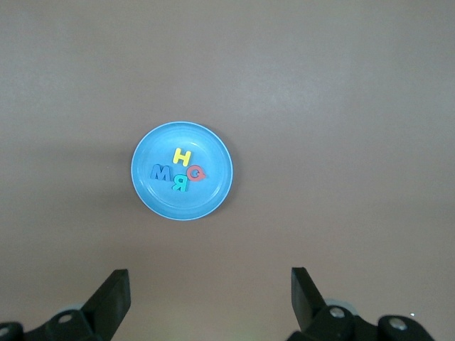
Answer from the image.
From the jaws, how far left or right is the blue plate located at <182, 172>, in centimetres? Roughly 7.9cm left for the blue plate located at <182, 172>.
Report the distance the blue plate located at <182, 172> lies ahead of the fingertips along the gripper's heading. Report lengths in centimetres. 39.4cm or so.
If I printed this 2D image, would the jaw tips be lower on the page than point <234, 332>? No.
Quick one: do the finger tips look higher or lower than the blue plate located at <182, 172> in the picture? In the picture, the finger tips appear lower than the blue plate located at <182, 172>.
